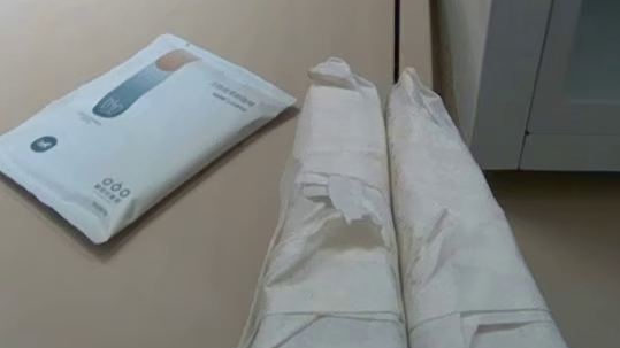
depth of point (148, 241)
31.4 cm

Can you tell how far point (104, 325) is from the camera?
28.5 cm

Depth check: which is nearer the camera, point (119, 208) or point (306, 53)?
point (119, 208)

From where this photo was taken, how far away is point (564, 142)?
30.4 cm

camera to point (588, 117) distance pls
29.5 cm

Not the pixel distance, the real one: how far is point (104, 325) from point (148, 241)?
4.2 cm

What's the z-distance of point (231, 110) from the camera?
36.1 cm

